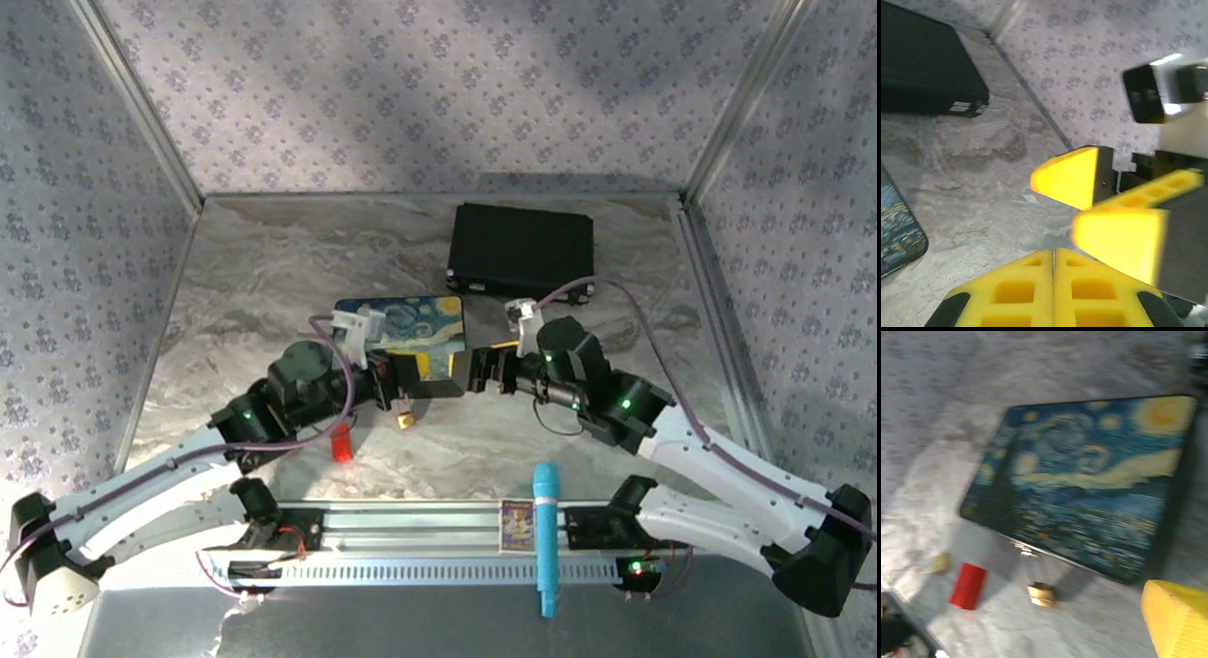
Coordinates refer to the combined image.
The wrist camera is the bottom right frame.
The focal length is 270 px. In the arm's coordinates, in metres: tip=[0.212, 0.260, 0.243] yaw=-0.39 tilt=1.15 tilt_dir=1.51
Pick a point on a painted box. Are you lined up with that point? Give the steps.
Painted box: at (1089, 488)
Where the gripper would land if lowered straight down: (1155, 640)
Error right in the picture: about -0.004 m
Error up in the picture: about 0.124 m
Picture right, in the arm's axes = (cos(yaw), sin(yaw)) = (cos(-0.39), sin(-0.39)) = (0.925, -0.380)
Picture up, in the arm's axes = (-sin(yaw), cos(yaw)) = (0.380, 0.925)
Move = error right * picture right + error up * picture up = -0.004 * (0.925, -0.380) + 0.124 * (0.380, 0.925) = (0.043, 0.116) m
Goal = tip + move = (0.212, 0.260) + (0.043, 0.116) = (0.255, 0.376) m
Distance to move = sqrt(0.043^2 + 0.116^2) = 0.124 m
Lined up (within 0.02 m)? 0.124 >= 0.02, so no
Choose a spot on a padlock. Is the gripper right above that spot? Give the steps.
Padlock: at (1040, 593)
Where the gripper would land if lowered straight down: (1155, 640)
Error right in the picture: about -0.104 m
Error up in the picture: about 0.053 m
Picture right, in the arm's axes = (cos(yaw), sin(yaw)) = (cos(-0.39), sin(-0.39)) = (0.925, -0.380)
Picture up, in the arm's axes = (-sin(yaw), cos(yaw)) = (0.380, 0.925)
Move = error right * picture right + error up * picture up = -0.104 * (0.925, -0.380) + 0.053 * (0.380, 0.925) = (-0.076, 0.089) m
Goal = tip + move = (0.212, 0.260) + (-0.076, 0.089) = (0.136, 0.349) m
Distance to move = sqrt((-0.076)^2 + 0.089^2) = 0.117 m
Lined up (within 0.02 m)? 0.117 >= 0.02, so no
